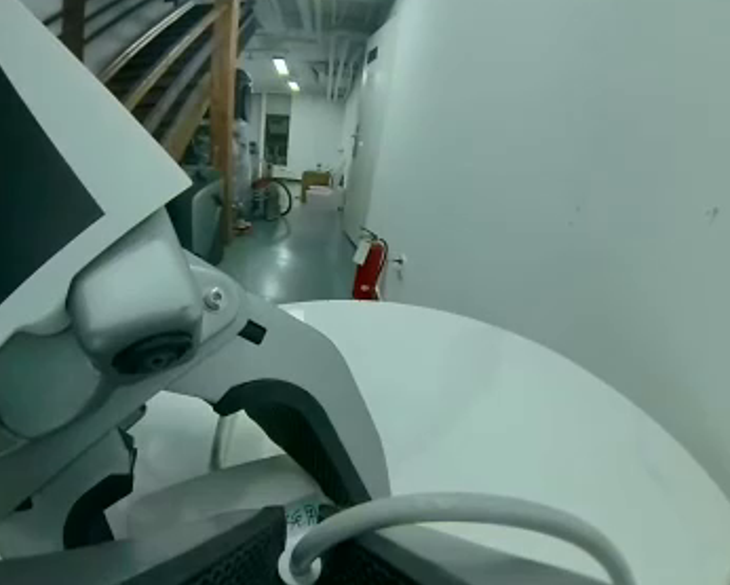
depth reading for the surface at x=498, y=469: 0.187 metres.
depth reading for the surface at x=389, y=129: 1.883 metres.
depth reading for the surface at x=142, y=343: 0.063 metres.
